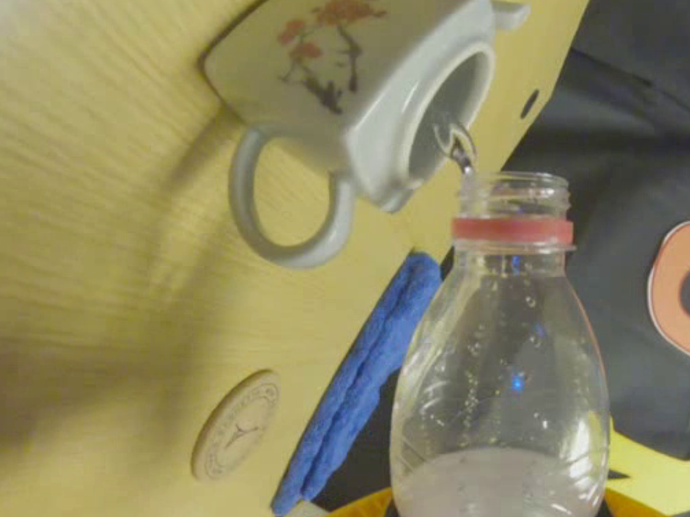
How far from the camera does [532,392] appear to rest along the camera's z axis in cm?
9.6

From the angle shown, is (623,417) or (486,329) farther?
(623,417)

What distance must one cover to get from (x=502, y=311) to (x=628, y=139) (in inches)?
39.64

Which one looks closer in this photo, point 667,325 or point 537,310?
point 537,310

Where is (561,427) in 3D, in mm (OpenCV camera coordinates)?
(52, 48, 93)

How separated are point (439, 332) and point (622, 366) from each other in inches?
28.43

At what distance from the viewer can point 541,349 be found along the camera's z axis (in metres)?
0.100

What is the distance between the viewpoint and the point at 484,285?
0.359ft

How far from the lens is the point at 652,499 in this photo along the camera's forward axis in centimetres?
52.1

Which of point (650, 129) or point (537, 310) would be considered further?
point (650, 129)

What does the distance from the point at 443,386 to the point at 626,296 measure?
0.767m

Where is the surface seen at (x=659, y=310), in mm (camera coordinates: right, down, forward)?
(590, 107, 677)

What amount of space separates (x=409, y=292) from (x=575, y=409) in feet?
1.387

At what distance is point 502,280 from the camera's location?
10.8cm

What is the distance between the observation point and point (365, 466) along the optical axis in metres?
0.646

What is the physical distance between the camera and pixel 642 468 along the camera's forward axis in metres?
0.551

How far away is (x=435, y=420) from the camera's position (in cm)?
10.6

